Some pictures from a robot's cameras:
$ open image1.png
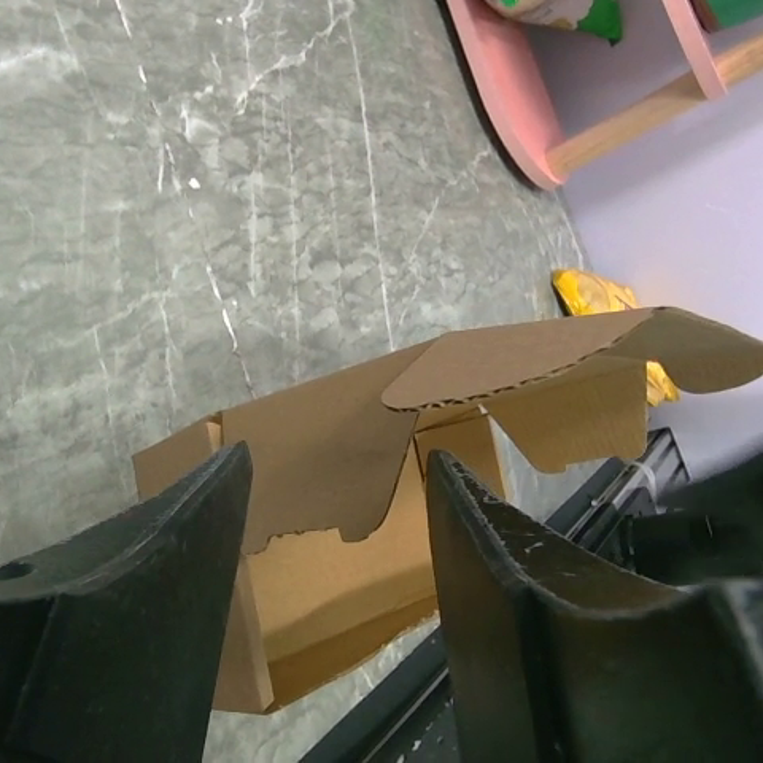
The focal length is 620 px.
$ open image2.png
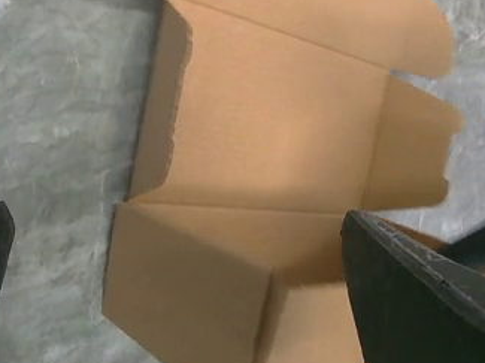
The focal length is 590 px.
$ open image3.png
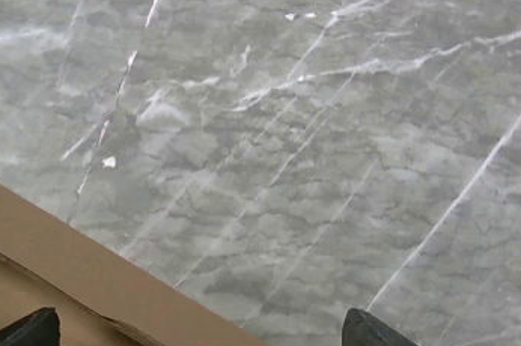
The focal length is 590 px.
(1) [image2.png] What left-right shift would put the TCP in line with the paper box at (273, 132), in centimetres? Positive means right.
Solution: 4.3
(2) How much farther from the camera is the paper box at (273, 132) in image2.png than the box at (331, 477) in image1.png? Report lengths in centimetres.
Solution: 12.3
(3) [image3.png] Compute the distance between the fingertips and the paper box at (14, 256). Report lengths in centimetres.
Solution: 5.5
